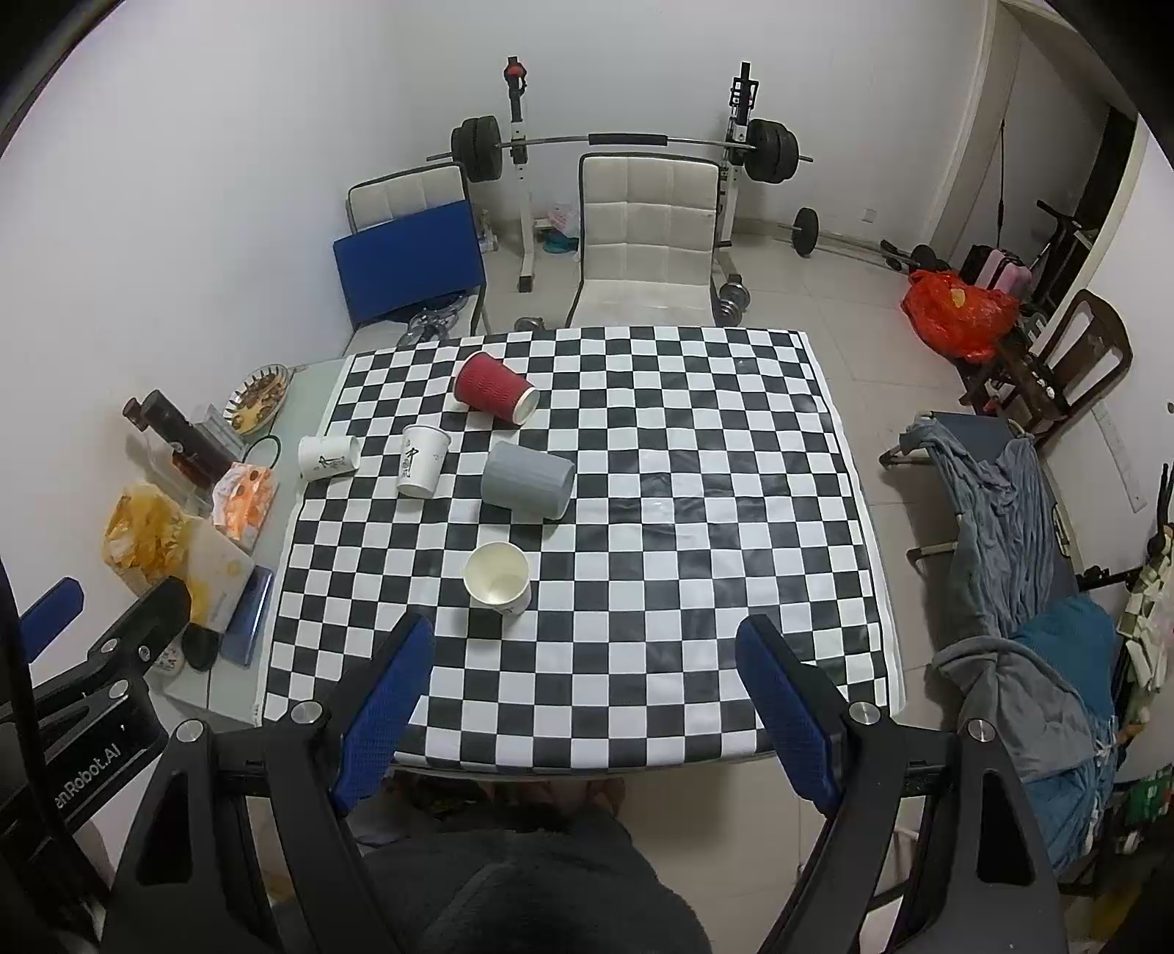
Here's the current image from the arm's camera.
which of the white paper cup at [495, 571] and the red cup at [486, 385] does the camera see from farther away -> red cup
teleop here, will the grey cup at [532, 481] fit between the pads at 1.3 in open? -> no
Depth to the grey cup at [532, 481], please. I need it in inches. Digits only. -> 21.0
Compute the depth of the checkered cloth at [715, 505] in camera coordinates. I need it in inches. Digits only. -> 23.2
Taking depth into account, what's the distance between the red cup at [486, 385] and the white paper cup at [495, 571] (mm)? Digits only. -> 276
